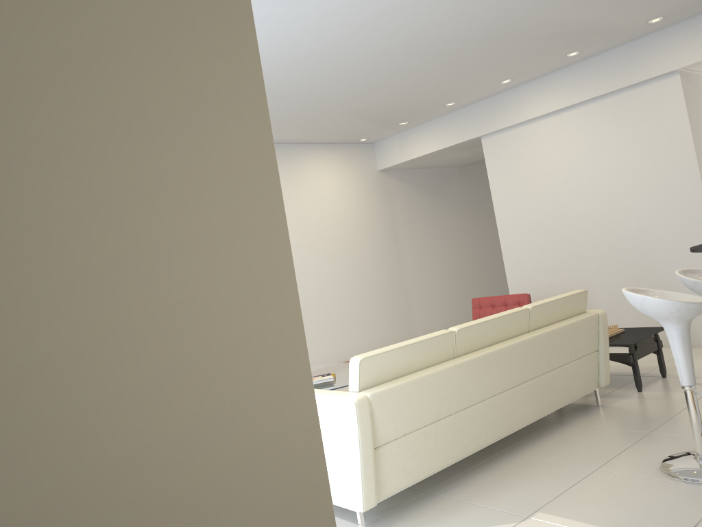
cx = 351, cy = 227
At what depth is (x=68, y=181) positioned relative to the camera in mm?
886

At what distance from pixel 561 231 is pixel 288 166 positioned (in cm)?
363

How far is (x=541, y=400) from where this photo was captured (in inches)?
164

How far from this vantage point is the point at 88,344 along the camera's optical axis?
87cm

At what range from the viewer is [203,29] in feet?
3.50

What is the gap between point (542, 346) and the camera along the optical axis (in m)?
4.14

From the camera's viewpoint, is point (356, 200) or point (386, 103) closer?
point (386, 103)

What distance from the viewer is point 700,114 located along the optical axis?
20.4 ft

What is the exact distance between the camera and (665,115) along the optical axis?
20.2 ft

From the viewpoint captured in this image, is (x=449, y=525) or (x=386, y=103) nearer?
(x=449, y=525)

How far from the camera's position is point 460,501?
11.1ft

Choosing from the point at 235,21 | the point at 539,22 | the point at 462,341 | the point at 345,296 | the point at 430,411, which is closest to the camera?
the point at 235,21

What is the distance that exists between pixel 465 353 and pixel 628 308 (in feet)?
12.2

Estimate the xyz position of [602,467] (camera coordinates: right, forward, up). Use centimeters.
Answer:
(147, 354, -140)

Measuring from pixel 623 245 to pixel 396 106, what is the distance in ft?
9.89

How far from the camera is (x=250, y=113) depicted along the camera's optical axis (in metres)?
1.10

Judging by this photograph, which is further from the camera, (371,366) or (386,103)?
(386,103)

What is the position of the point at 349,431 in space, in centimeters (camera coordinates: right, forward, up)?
(-1, 311, -104)

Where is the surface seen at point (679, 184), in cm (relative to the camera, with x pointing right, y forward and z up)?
(331, 612, 44)

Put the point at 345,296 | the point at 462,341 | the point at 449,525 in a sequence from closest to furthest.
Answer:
the point at 449,525 → the point at 462,341 → the point at 345,296

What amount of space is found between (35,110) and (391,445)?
279cm

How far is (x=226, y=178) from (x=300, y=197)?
7.32m

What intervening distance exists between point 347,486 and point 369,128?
19.1 feet
